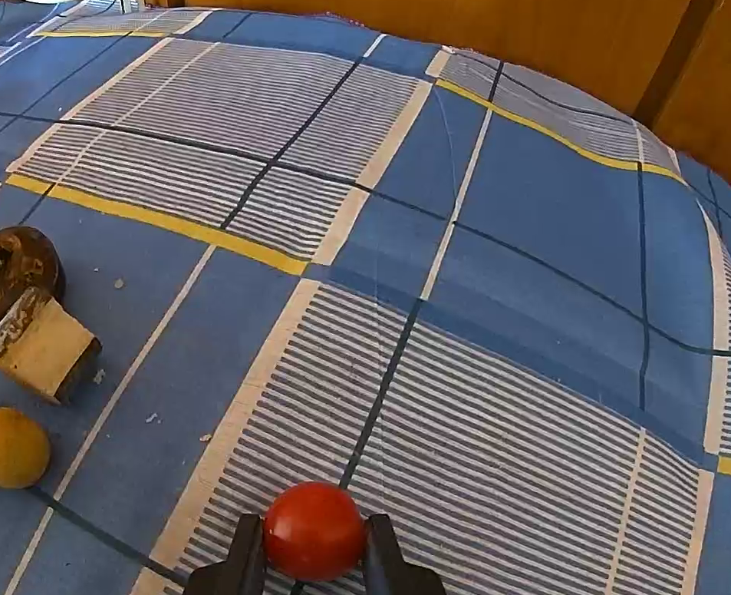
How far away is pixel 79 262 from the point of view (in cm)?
15.8

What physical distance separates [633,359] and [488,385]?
0.227 ft

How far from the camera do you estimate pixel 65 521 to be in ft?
0.344

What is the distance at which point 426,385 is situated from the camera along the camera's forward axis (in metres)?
0.147

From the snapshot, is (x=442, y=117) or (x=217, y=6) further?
(x=217, y=6)

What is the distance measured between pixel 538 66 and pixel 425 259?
23.1 centimetres

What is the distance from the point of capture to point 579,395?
6.01 inches

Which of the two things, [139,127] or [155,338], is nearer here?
[155,338]

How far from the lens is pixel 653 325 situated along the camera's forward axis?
177 mm

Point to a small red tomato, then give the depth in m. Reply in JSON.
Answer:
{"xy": [316, 530], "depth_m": 0.101}

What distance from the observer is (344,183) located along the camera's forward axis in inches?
7.61

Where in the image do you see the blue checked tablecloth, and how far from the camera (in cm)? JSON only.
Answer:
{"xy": [515, 296], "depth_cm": 17.2}

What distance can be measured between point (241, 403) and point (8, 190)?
167mm

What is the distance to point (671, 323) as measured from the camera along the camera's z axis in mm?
179

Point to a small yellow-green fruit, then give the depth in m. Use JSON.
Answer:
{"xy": [13, 447], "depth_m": 0.099}

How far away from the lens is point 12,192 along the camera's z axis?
178mm

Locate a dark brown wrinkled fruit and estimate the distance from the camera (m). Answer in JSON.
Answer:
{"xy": [5, 281], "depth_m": 0.127}

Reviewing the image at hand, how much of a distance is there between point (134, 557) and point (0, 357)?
69 millimetres

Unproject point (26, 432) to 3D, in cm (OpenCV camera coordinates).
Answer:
(-9.5, 3.3, 10.4)

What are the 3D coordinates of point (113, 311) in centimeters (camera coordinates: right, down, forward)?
(-8.7, 0.2, 14.8)

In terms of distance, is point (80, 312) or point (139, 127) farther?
point (139, 127)
